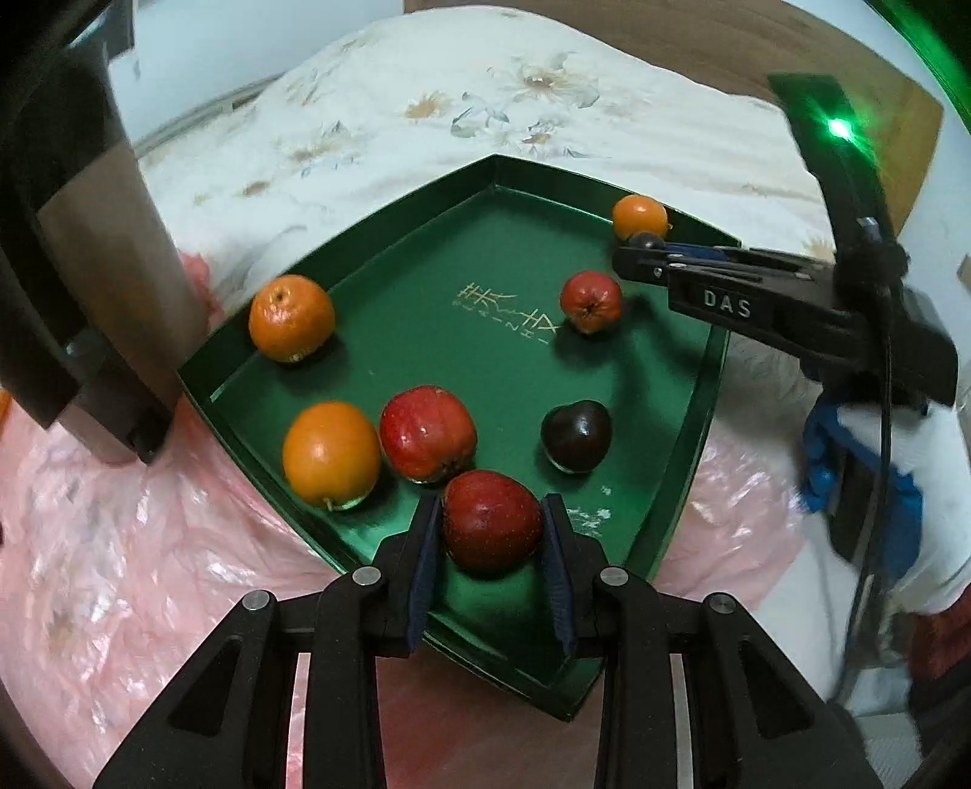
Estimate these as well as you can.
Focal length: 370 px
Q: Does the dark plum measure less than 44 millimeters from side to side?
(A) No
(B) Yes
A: (B)
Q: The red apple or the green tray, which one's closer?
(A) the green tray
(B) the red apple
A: (B)
